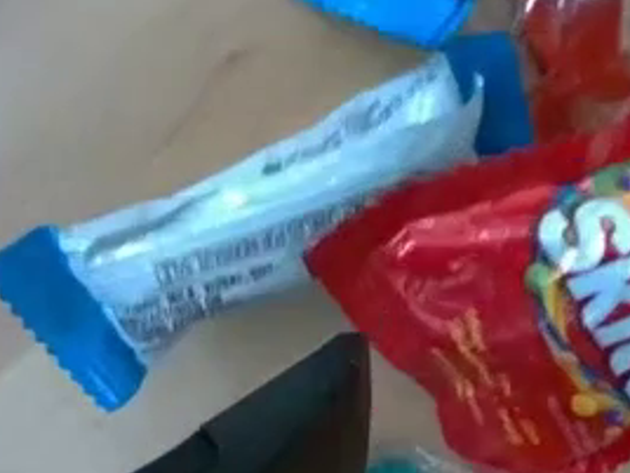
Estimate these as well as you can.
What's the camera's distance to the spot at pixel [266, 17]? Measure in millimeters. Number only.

134

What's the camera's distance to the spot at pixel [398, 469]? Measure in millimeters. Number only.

157

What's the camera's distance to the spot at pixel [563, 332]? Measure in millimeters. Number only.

116

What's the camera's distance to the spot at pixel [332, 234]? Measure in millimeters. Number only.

122

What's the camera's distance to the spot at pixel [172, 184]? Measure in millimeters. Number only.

143

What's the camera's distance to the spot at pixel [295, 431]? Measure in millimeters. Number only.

76

